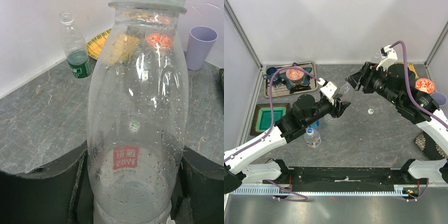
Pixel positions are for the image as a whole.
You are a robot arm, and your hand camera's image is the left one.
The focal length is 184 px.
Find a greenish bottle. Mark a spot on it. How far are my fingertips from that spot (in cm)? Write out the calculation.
Where the fingertips would meet: pixel (133, 135), depth ≈ 14.9 cm
Greenish bottle: pixel (74, 47), depth ≈ 47.7 cm
Forward = object depth - fingertip depth = 47.7 - 14.9 = 32.8 cm
Right of the fingertips ≈ -15.9 cm
Down from the fingertips ≈ -19.0 cm
Total distance = sqrt(forward^2 + right^2 + down^2) = sqrt(32.8^2 + (-15.9)^2 + (-19.0)^2) = 41.1 cm
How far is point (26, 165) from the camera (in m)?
0.45
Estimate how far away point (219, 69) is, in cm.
66.5
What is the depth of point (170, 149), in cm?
8.4
